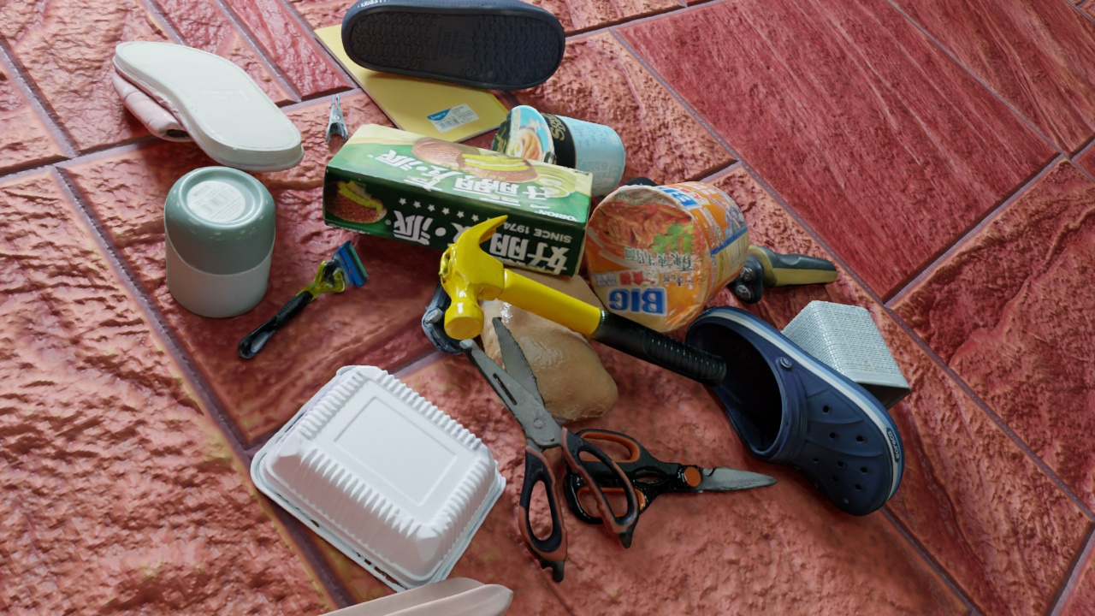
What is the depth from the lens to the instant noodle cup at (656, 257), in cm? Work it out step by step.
Edge pixels: (585, 257), (747, 257)
True size parallel to the image plane ≈ 16.7 cm
Size in the image = 747 - 585 = 162 px
Focal length ≈ 780 px
Depth = focal length * true size / size in the image = 780 * 16.7 / 162 = 80.4 cm
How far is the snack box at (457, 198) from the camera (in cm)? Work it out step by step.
Edge pixels: (324, 169), (585, 227)
True size parallel to the image plane ≈ 25.3 cm
Size in the image = sqrt((585 - 324)^2 + (227 - 169)^2) = 267 px
Depth = focal length * true size / size in the image = 780 * 25.3 / 267 = 73.9 cm
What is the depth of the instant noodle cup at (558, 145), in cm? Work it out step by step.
Edge pixels: (506, 117), (623, 172)
True size parallel to the image plane ≈ 14.1 cm
Size in the image = sqrt((623 - 506)^2 + (172 - 117)^2) = 129 px
Depth = focal length * true size / size in the image = 780 * 14.1 / 129 = 85.3 cm
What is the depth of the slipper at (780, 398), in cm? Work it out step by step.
Edge pixels: (685, 336), (901, 482)
True size parallel to the image plane ≈ 25.2 cm
Size in the image = sqrt((901 - 685)^2 + (482 - 336)^2) = 261 px
Depth = focal length * true size / size in the image = 780 * 25.2 / 261 = 75.3 cm
